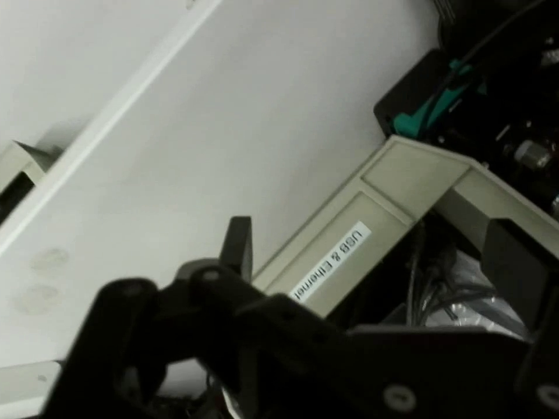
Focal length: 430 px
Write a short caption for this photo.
A black gripper hovers over a beige bin labelled "USB & Ethernet".

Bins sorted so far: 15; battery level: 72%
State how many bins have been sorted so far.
15 bins have been sorted so far.

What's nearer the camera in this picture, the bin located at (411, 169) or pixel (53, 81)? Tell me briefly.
Closer: the bin located at (411, 169)

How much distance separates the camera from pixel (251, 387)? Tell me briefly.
It's 10.0 cm away.

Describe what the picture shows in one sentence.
A tilted view past black gripper parts shows a white surface, a beige container with a printed label and cables inside, and dark equipment with a teal part at the upper right.

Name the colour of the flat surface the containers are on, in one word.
White

